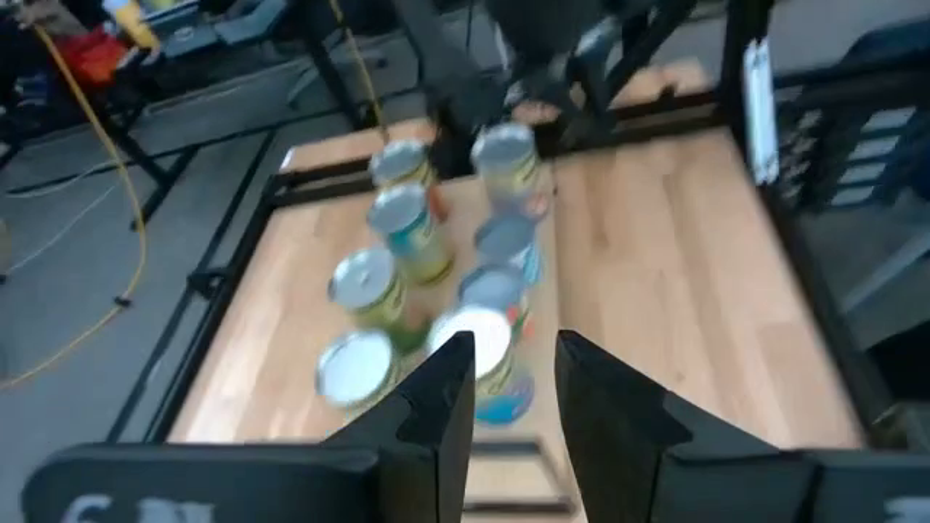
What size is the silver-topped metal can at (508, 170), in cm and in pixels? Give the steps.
Real size ~ 10.3 cm
Opposite edges: (497, 125), (518, 212)
Size in pixels = sqrt((518 - 497)**2 + (212 - 125)**2) = 89 px
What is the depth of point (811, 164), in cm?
64.3
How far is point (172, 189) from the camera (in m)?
2.827
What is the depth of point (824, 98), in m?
0.578
